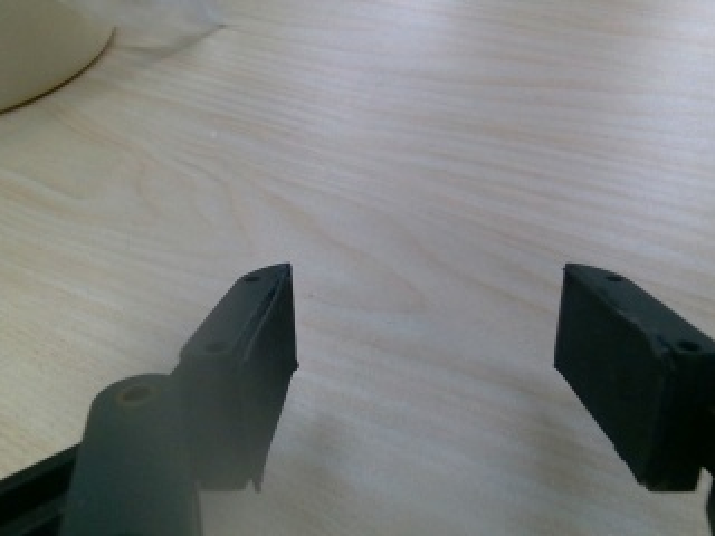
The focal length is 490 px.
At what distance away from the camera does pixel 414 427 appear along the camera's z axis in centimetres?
11.7

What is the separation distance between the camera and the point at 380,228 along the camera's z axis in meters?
0.157

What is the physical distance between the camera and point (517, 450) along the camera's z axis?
4.37 inches

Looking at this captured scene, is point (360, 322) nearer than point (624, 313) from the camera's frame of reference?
No

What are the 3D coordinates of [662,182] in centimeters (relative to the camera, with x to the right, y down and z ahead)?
(10.3, -2.9, 15.8)

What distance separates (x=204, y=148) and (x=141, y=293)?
0.068 metres

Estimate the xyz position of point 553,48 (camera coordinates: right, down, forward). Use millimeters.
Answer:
(88, -100, 214)

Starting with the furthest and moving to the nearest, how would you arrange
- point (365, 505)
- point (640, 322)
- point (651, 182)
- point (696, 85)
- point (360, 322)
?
point (696, 85), point (651, 182), point (360, 322), point (365, 505), point (640, 322)

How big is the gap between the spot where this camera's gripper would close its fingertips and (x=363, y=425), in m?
0.035

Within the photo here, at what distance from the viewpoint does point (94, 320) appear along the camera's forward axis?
14.6 cm

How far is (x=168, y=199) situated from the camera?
17.5 cm

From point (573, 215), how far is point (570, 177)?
0.059 feet

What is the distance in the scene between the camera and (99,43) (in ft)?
0.774

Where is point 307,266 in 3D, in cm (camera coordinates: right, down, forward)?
(-1.5, 0.0, 15.1)

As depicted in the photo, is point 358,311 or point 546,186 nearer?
point 358,311

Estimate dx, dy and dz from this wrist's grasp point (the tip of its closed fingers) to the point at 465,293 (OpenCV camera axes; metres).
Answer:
(0.016, 0.001, 0.027)

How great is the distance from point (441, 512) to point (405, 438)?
1.8 centimetres

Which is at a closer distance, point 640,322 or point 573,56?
point 640,322

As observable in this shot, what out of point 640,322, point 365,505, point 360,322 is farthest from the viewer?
point 360,322

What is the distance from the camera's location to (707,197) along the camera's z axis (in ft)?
0.499

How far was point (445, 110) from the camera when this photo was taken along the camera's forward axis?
193mm

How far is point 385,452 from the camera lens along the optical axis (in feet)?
0.374

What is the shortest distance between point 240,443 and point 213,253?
3.77 inches

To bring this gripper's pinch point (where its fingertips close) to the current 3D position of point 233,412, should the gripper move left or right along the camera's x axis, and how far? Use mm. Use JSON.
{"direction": "left", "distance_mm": 32}

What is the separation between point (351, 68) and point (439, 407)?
16.0 centimetres

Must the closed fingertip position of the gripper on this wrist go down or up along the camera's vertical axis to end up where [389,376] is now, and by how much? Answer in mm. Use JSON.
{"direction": "down", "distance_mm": 22}

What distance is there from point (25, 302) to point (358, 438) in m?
0.112
